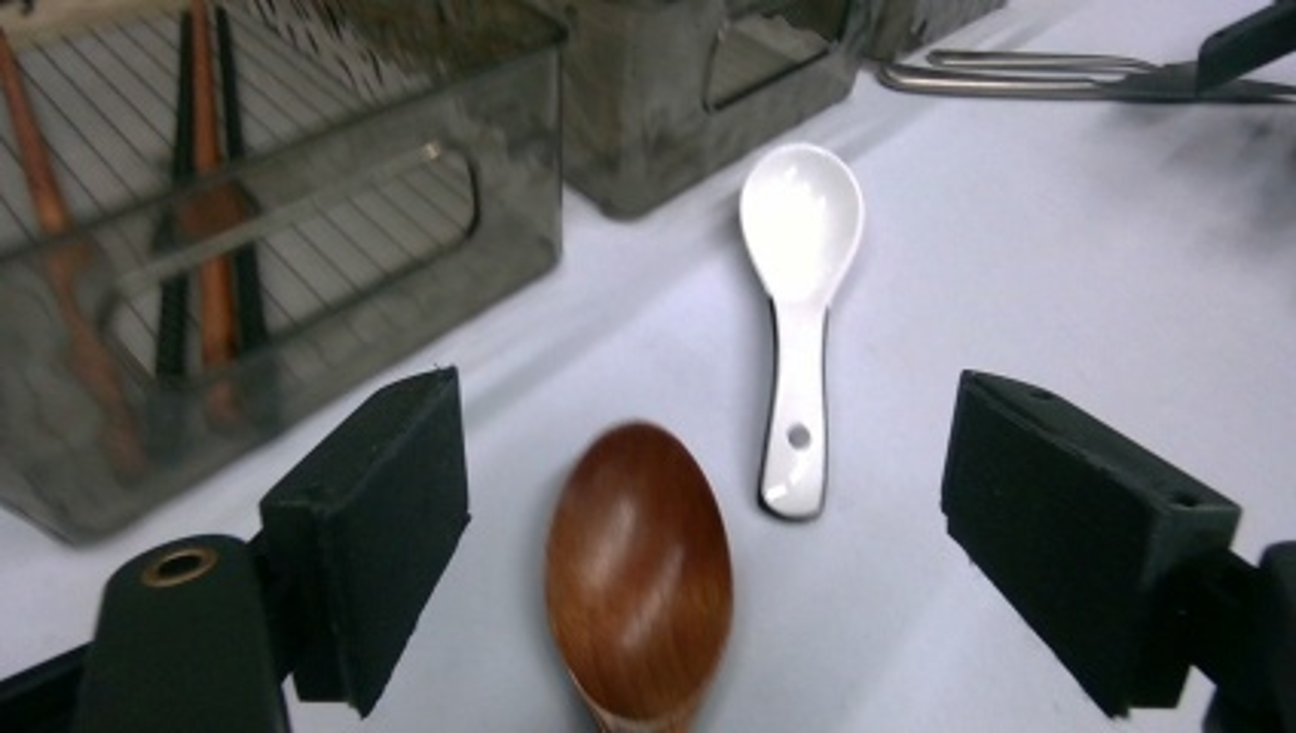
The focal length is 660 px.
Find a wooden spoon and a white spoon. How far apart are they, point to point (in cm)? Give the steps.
Wooden spoon: pixel (637, 560), depth ≈ 14.8 cm
White spoon: pixel (802, 203), depth ≈ 22.7 cm
Offset in the image plane ≈ 11.4 cm
Depth offset = 22.7 - 14.8 = 7.9 cm
Distance = sqrt(offset in the image plane^2 + depth offset^2) = sqrt(11.4^2 + 7.9^2) = 13.9 cm
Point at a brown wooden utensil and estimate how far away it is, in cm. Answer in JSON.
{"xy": [68, 258], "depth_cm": 10.9}
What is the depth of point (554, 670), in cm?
14.4
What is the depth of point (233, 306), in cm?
19.3
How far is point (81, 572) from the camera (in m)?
0.147
